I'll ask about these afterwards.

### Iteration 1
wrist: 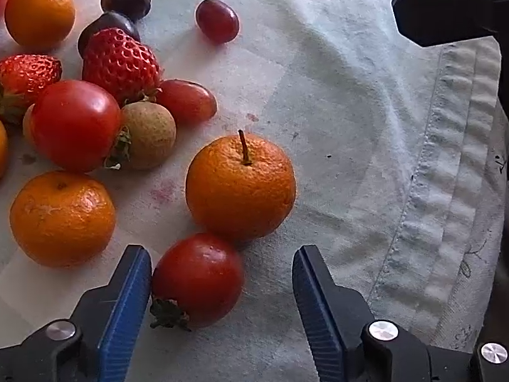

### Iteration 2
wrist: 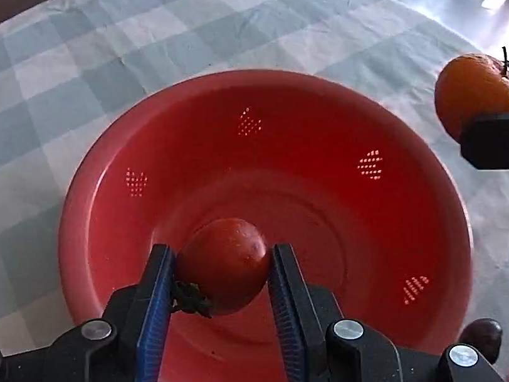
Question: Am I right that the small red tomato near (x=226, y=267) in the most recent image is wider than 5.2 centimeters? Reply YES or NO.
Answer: NO

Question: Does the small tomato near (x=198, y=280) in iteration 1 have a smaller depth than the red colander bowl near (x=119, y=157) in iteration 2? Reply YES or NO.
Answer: YES

